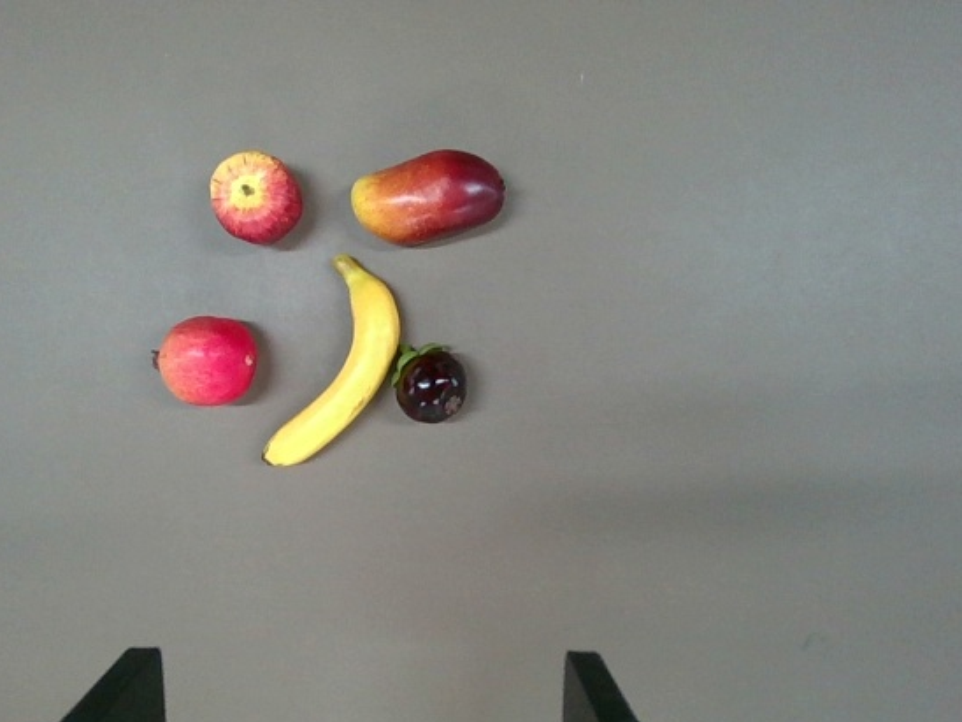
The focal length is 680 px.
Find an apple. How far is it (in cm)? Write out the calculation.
Pixel: (253, 188)
Opposite edges: (221, 163), (289, 231)
Apparent size = √((289 − 221)² + (231 − 163)²) = 96 px
Physical size ≈ 7.2 cm
Distance = focal length × physical size / apparent size = 680 × 7.2 / 96 = 51.0 cm
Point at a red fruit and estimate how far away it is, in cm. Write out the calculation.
Pixel: (208, 355)
Opposite edges: (153, 361), (255, 361)
Apparent size = 255 − 153 = 102 px
Physical size ≈ 8.2 cm
Distance = focal length × physical size / apparent size = 680 × 8.2 / 102 = 54.7 cm
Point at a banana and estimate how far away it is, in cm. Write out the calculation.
Pixel: (362, 373)
Opposite edges: (309, 458), (375, 276)
Apparent size = √((375 − 309)² + (458 − 276)²) = 194 px
Physical size ≈ 16.4 cm
Distance = focal length × physical size / apparent size = 680 × 16.4 / 194 = 57.5 cm
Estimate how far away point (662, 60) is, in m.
0.545
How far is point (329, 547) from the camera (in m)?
0.630
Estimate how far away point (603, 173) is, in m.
0.562
